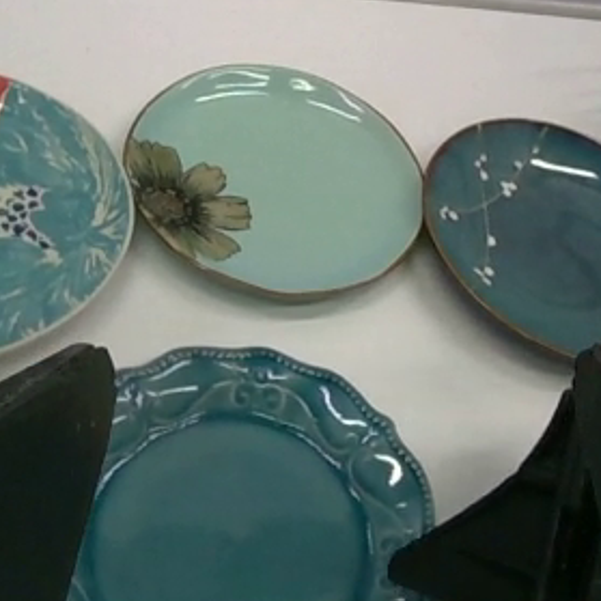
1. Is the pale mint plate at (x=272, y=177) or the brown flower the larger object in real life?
pale mint plate
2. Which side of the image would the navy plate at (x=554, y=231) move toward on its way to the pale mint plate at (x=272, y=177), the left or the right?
left
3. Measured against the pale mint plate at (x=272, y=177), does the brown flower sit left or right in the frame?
left
